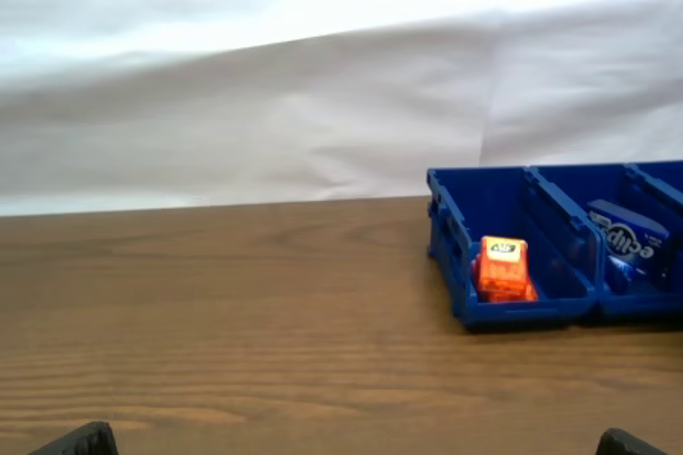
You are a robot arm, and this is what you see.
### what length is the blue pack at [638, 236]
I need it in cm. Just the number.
8.0

